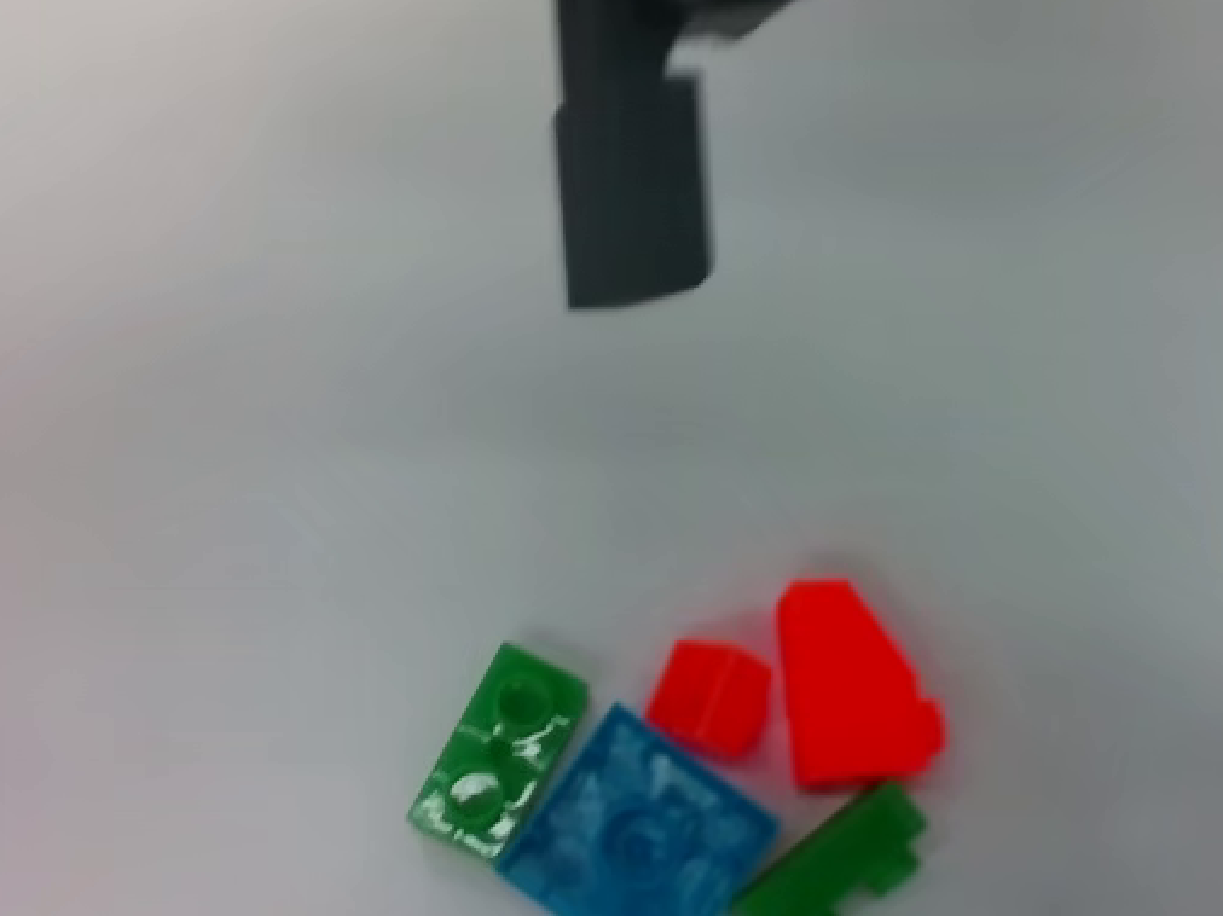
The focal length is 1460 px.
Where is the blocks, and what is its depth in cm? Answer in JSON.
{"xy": [648, 847], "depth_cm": 22.8}
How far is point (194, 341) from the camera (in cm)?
25.0
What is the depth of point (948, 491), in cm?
25.6
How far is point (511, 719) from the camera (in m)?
0.232
